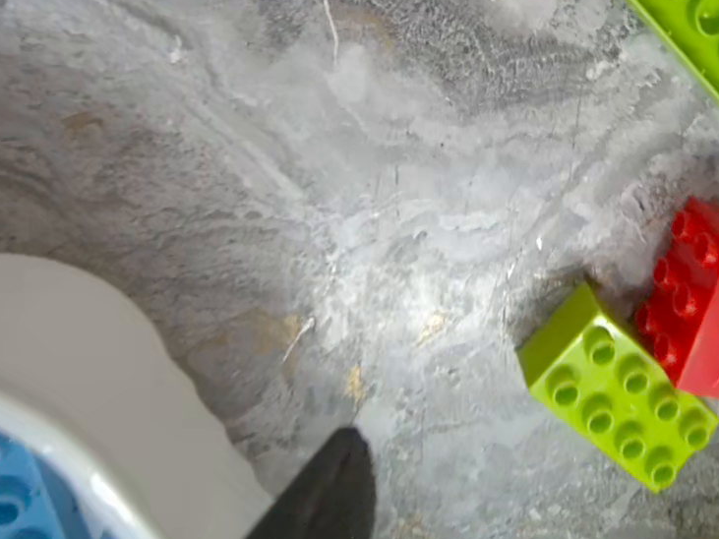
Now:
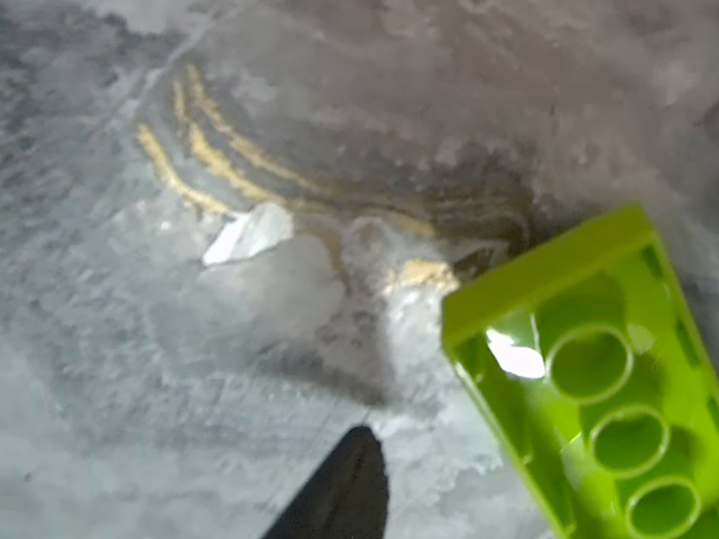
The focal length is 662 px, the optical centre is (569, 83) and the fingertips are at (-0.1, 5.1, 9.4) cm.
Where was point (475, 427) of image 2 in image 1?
[639, 55]
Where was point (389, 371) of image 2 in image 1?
[588, 36]
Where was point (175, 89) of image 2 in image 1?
out of view
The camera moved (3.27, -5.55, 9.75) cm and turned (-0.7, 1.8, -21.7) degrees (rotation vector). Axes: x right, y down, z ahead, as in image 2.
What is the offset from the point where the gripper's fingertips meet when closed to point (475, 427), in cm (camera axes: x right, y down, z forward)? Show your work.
In image 1: (639, 55)
Lens distortion: small
Corrected for the turn = (639, 55) rotated by (0.7, -1.8, 21.7) degrees = (625, 71)
Parallax in y = 71 − 427 = -356 px
Pixels from centre = 71 − 83 = -12 px
Depth = (focal length × move down − pixels from centre × move ahead) / parallax = (662 × (-5.55) − (-12) × 9.75) / (-356) = (-3674.1 − (-117)) / (-356) = -3557.1 / (-356) = 10.0 cm
Right of the camera ≈ -1.4 cm
Down from the camera ≈ 4.8 cm
Offset = (right, down, depth) − fingertips = (-1.4, 4.8, 10.0) − (-0.1, 5.1, 9.4) = (-1.3, -0.3, 0.6) cm
Is that point where the fingertips would close? maybe
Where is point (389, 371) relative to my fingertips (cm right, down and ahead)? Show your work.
In image 1: (588, 36)
Lens distortion: small
Corrected for the turn = (588, 36) rotated by (0.7, -1.8, 21.7) degrees = (585, 35)
Parallax in y = 35 − 371 = -336 px
Pixels from centre = 35 − 83 = -48 px
Depth = (focal length × move down − pixels from centre × move ahead) / parallax = (662 × (-5.55) − (-48) × 9.75) / (-336) = (-3674.1 − (-468)) / (-336) = -3206.1 / (-336) = 9.5 cm
Right of the camera ≈ -2.6 cm
Down from the camera ≈ 3.9 cm
Offset = (right, down, depth) − fingertips = (-2.6, 3.9, 9.5) − (-0.1, 5.1, 9.4) = (-2.5, -1.2, 0.1) cm
Is that point where the fingertips would close? maybe
